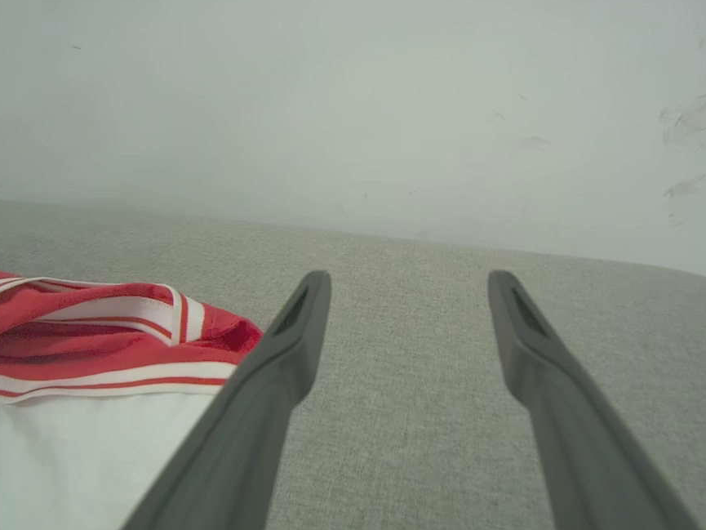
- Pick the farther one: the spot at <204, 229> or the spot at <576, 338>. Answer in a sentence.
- The spot at <204, 229> is further.
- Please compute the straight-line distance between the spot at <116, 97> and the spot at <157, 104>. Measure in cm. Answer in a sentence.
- I get 6.7 centimeters.
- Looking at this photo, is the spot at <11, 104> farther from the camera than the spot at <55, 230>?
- Yes
